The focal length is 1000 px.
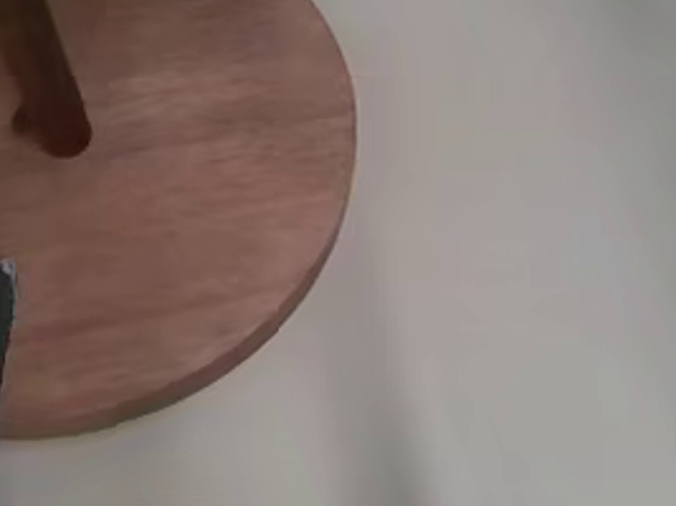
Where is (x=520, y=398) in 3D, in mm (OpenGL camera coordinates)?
(37, -29, -206)

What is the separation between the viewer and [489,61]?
245mm

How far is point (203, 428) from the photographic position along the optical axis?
200 mm

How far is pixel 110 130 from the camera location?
219 mm

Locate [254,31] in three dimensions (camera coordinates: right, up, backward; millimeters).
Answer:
(-20, 53, -234)

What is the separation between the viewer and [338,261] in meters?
0.218

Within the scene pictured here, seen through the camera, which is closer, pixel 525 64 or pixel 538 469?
pixel 538 469

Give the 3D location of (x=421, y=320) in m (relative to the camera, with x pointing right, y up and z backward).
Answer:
(0.017, -0.014, -0.213)

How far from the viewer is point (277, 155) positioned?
218 millimetres

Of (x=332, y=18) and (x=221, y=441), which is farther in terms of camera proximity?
(x=332, y=18)

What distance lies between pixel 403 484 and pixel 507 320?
42mm

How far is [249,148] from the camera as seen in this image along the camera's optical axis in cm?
21.9

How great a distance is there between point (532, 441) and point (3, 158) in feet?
0.415

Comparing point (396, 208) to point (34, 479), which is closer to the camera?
point (34, 479)

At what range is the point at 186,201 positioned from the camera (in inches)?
8.35

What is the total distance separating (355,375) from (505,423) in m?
0.031

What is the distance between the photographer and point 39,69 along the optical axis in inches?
7.67

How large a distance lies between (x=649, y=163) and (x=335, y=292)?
81 millimetres

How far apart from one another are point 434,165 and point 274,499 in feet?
0.275

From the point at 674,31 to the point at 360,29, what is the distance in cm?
7.9

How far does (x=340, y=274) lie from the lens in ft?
0.711
